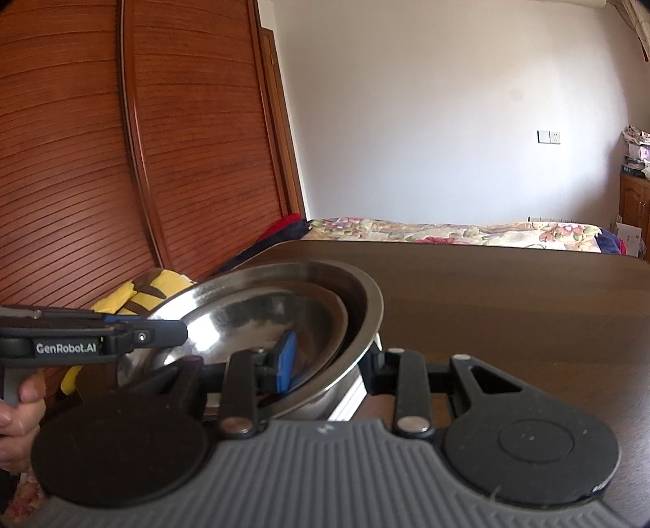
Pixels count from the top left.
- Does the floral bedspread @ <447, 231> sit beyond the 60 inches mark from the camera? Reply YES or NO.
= NO
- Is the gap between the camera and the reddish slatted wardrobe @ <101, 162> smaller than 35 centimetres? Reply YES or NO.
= NO
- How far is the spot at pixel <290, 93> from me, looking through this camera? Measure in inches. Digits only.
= 84.6
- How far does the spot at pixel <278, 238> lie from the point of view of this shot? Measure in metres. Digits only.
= 1.251
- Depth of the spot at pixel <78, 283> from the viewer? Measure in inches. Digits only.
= 25.1
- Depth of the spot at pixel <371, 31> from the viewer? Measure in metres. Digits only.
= 1.639
